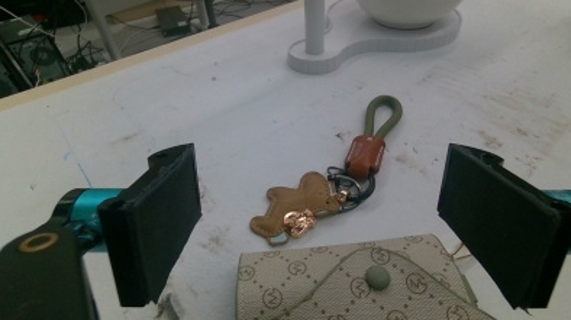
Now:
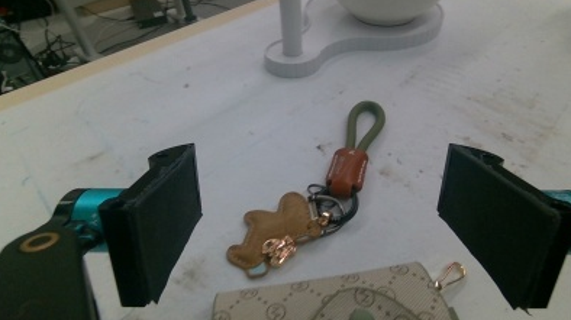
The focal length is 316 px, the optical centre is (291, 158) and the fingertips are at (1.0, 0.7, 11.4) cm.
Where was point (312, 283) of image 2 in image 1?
[330, 247]
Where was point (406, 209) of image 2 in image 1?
[421, 192]
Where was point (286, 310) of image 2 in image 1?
[306, 267]
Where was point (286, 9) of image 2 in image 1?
[310, 12]
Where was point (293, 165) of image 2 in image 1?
[313, 150]
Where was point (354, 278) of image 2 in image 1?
[370, 244]
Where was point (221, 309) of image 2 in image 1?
[246, 264]
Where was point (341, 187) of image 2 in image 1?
[359, 169]
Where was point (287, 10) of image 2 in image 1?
[311, 13]
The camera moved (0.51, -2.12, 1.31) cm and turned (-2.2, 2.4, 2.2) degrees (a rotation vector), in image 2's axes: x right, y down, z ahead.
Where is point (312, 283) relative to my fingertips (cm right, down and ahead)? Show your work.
Same point in image 1: (330, 247)
Lens distortion: small
Without the rotation = (330, 247) rotated by (2.2, -2.4, -2.2) degrees = (319, 232)
Parallax in y = 232 − 283 = -51 px
Pixels from centre = 232 − 158 = 74 px
Depth = (focal length × move down − pixels from centre × move ahead) / parallax = (316 × (-2.12) − 74 × 1.31) / (-51) = (-669.92 − 96.94) / (-51) = -766.86 / (-51) = 15.0 cm
Right of the camera = (x − centre x) × depth / focal length = (312 − 291) × 15.0 / 316 = 1.0 cm
Down from the camera = (y − centre y) × depth / focal length = (283 − 158) × 15.0 / 316 = 5.9 cm
From the fingertips = (right, down, depth) − fingertips = (1.0, 5.9, 15.0) − (1.0, 0.7, 11.4) = (0.0, 5.2, 3.6) cm
Would the fingertips close on that exact spot? no
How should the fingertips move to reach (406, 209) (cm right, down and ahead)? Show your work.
Same point in image 1: (421, 192)
Lens distortion: small
Without the rotation = (421, 192) rotated by (2.2, -2.4, -2.2) degrees = (406, 175)
Parallax in y = 175 − 209 = -34 px
Pixels from centre = 175 − 158 = 17 px
Depth = (focal length × move down − pixels from centre × move ahead) / parallax = (316 × (-2.12) − 17 × 1.31) / (-34) = (-669.92 − 22.27) / (-34) = -692.19 / (-34) = 20.4 cm
Right of the camera = (x − centre x) × depth / focal length = (406 − 291) × 20.4 / 316 = 7.4 cm
Down from the camera = (y − centre y) × depth / focal length = (209 − 158) × 20.4 / 316 = 3.3 cm
From the fingertips = (right, down, depth) − fingertips = (7.4, 3.3, 20.4) − (1.0, 0.7, 11.4) = (6.4, 2.6, 9.0) cm
Would the fingertips close on that exact spot? no
